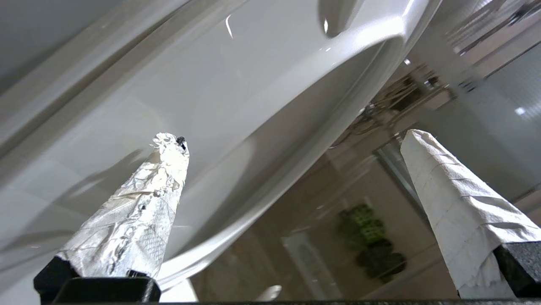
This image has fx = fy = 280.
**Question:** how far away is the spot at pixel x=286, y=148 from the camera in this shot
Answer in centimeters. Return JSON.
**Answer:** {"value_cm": 34.7}

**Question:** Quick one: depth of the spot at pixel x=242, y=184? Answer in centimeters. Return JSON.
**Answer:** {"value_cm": 34.7}

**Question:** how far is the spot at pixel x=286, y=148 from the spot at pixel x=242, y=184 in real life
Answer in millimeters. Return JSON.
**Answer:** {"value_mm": 71}

